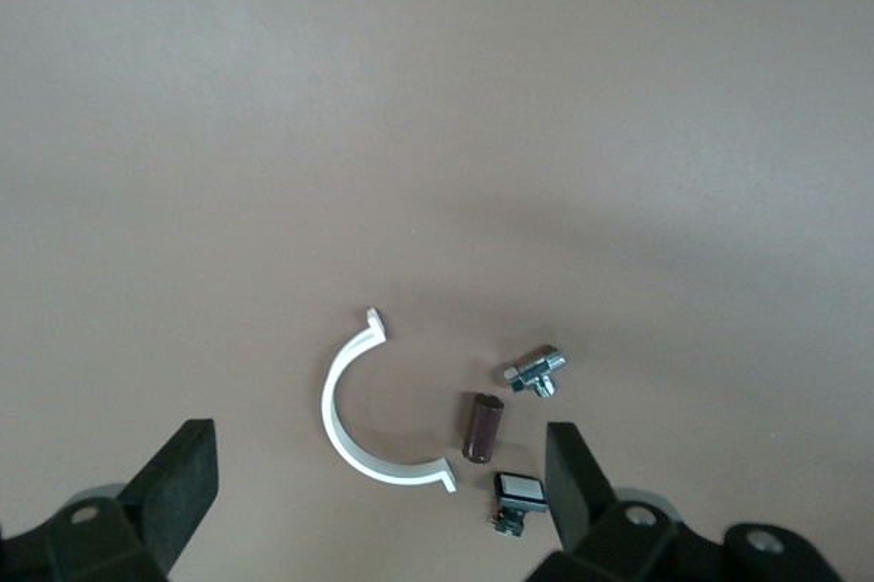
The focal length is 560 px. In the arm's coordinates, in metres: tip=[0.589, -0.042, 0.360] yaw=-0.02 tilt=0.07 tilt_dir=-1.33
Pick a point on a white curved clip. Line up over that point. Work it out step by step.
White curved clip: at (403, 474)
Where the gripper would land: (397, 245)
Offset right in the picture ~ 0.001 m
Offset up in the picture ~ -0.230 m
Picture right, in the arm's axes = (cos(yaw), sin(yaw)) = (cos(-0.02), sin(-0.02)) = (1.000, -0.020)
Picture up, in the arm's axes = (-sin(yaw), cos(yaw)) = (0.020, 1.000)
Move = offset right * picture right + offset up * picture up = 0.001 * (1.000, -0.020) + (-0.230) * (0.020, 1.000) = (-0.004, -0.230) m
New position = tip + move = (0.589, -0.042) + (-0.004, -0.230) = (0.585, -0.272) m
Distance to move = sqrt((-0.004)**2 + (-0.230)**2) = 0.230 m
Already lined up (within 0.02 m)? 0.230 >= 0.02, so no
